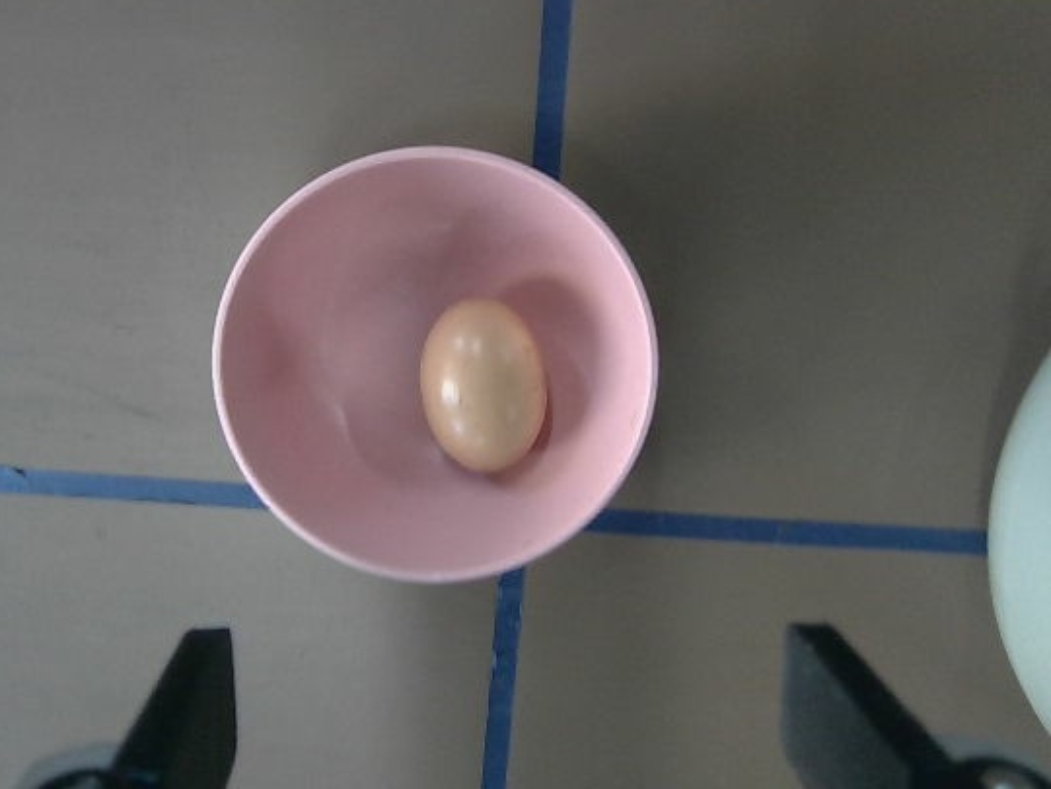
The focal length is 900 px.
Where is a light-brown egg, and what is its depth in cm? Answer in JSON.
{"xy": [481, 371], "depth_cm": 29.2}
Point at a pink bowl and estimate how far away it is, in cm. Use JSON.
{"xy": [339, 287], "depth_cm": 31.0}
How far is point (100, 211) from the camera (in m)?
0.320
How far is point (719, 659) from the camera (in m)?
0.347
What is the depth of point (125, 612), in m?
0.350
